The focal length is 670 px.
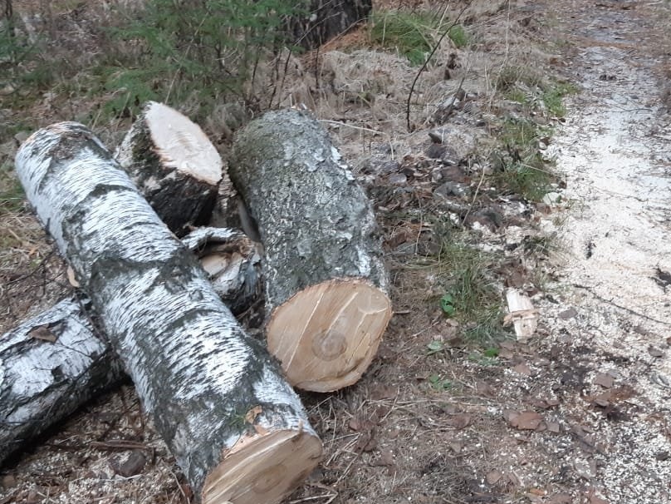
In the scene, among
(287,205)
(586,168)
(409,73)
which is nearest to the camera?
(287,205)

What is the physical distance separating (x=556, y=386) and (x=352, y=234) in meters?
1.05

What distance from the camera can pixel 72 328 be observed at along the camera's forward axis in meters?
2.83

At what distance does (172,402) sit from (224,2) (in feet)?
9.52

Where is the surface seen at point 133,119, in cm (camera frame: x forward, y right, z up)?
(508, -155, 102)

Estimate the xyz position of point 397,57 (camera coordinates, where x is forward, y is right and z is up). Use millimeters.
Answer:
(5707, 522, 1647)

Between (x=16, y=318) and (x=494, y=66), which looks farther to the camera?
(x=494, y=66)

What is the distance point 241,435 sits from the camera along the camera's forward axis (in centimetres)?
215

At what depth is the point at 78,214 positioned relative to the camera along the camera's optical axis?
296cm

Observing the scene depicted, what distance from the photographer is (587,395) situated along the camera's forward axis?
109 inches

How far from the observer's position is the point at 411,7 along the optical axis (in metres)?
6.81

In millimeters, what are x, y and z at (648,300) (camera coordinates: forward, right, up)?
(3252, 1474, -228)

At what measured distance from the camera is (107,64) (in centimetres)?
592

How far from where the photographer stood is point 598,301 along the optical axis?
3.27 metres

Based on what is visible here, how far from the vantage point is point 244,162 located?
3.67 m

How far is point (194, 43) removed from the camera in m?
4.53

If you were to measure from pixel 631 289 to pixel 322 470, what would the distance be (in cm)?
180

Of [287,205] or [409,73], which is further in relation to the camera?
[409,73]

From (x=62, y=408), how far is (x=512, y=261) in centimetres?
224

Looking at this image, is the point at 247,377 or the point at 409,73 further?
the point at 409,73

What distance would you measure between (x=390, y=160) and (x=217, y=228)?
57.8 inches

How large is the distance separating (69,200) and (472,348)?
1.95 m

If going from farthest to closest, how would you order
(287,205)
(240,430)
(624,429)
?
(287,205), (624,429), (240,430)
